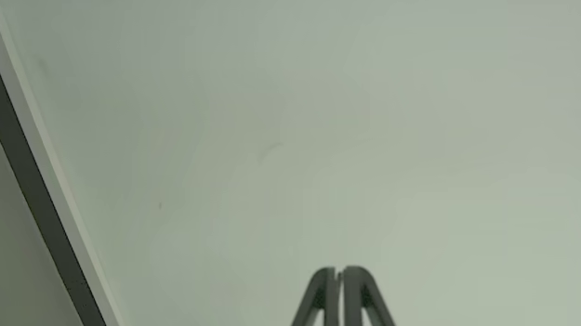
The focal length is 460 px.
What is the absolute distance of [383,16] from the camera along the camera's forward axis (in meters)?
0.544

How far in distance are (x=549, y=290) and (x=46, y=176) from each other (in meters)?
0.750

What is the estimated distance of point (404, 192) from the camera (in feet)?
2.001

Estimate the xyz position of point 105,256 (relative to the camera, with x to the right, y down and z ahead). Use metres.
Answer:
(-0.287, 0.147, 0.716)

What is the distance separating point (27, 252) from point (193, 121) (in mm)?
320

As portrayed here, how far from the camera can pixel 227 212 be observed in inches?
25.89

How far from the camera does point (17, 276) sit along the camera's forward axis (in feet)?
2.129

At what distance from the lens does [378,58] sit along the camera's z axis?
55.9cm

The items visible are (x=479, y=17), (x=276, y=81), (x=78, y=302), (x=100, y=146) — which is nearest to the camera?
(x=479, y=17)

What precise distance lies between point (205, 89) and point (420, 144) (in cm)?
28.0

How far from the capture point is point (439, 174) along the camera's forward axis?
59.4 centimetres

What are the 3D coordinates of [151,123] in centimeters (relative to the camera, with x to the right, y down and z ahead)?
(-18.0, -5.0, 62.8)

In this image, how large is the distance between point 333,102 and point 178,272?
357mm

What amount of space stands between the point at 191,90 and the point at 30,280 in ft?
1.221

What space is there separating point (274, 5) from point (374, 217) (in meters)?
0.296

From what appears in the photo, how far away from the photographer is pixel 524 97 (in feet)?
1.799

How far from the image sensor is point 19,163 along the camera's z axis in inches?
26.37

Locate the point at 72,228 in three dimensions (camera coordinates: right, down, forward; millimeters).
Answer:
(-320, 98, 691)

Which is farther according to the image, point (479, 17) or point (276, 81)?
point (276, 81)

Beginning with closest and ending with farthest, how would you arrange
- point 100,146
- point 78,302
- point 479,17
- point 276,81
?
point 479,17 → point 276,81 → point 100,146 → point 78,302

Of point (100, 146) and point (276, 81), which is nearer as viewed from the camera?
point (276, 81)

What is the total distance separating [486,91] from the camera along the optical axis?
0.553 meters
